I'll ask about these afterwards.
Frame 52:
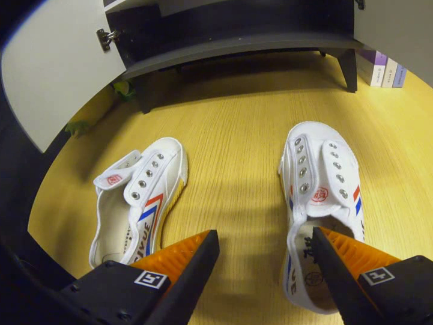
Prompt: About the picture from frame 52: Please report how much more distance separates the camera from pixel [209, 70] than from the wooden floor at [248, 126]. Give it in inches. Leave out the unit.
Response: 8.3

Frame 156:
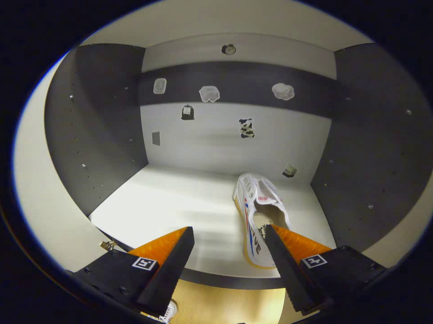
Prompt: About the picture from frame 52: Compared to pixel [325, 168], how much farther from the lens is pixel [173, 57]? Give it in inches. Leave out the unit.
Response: 6.0

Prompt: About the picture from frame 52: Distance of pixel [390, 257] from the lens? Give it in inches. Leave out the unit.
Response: 2.5

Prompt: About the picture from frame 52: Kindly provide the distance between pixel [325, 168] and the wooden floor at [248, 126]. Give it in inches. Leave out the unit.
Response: 7.0

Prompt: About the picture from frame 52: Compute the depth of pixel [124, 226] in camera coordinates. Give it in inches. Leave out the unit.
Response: 7.8

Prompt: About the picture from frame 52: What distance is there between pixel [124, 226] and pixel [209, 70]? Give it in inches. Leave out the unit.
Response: 20.1

